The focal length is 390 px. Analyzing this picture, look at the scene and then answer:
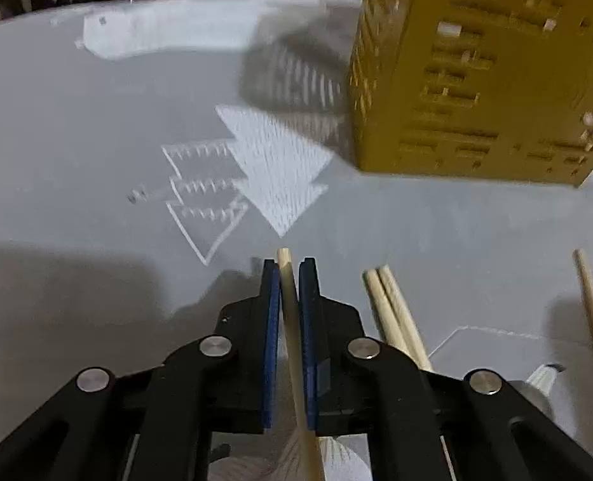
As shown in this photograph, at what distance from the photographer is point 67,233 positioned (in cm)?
15.4

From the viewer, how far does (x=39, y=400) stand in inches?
4.67

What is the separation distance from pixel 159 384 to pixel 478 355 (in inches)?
5.10

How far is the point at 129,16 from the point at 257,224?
0.19m

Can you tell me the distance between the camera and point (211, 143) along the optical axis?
0.609 ft

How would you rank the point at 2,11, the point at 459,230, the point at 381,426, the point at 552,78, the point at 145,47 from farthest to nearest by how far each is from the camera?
the point at 2,11, the point at 145,47, the point at 459,230, the point at 552,78, the point at 381,426

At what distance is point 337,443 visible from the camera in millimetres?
127

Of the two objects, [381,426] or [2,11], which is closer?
[381,426]

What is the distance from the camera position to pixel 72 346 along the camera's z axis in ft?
0.43

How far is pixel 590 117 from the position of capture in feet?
0.50

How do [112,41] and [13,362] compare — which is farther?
[112,41]

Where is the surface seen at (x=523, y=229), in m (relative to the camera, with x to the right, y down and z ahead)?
(0.117, -0.002, 0.180)

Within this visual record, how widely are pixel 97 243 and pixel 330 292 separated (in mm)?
100

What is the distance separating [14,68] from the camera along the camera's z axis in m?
0.20

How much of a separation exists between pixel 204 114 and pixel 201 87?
0.073ft

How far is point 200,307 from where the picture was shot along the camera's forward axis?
14.7 centimetres

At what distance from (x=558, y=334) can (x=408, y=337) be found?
80 millimetres

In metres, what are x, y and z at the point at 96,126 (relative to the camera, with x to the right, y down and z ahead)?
(-0.107, -0.058, 0.184)

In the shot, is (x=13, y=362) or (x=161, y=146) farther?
(x=161, y=146)

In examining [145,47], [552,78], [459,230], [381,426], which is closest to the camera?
[381,426]

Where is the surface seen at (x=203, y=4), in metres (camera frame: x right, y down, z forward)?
(-0.068, -0.170, 0.242)

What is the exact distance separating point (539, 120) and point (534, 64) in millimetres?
37

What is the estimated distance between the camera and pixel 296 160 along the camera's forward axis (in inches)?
7.38
